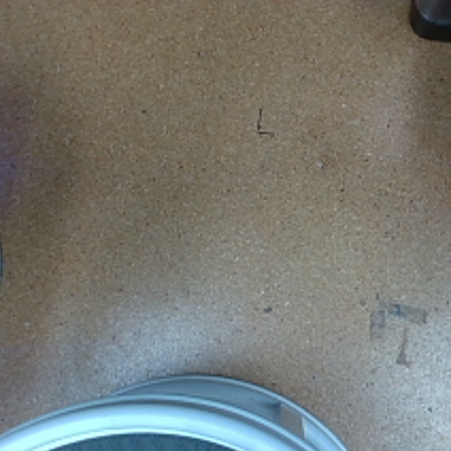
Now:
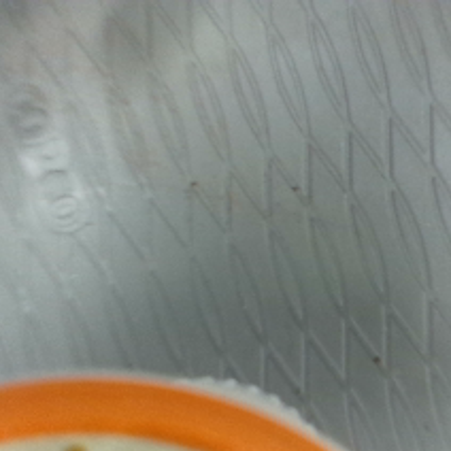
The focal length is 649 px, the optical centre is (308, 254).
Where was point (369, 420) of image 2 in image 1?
out of view
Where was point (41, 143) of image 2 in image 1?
out of view
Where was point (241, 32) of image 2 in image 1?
out of view
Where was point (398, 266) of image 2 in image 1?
out of view
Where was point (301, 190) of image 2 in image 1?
out of view
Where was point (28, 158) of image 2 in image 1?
out of view
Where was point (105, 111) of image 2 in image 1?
out of view
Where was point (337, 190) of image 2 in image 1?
out of view
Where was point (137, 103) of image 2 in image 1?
out of view
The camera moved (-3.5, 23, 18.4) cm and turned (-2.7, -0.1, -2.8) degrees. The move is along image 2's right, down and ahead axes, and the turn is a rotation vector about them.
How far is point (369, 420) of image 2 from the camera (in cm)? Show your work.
Match in image 1: out of view, so can't triangulate
Depth ≈ 15.1 cm
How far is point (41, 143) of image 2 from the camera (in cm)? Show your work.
Match in image 1: out of view, so can't triangulate
Depth ≈ 15.3 cm
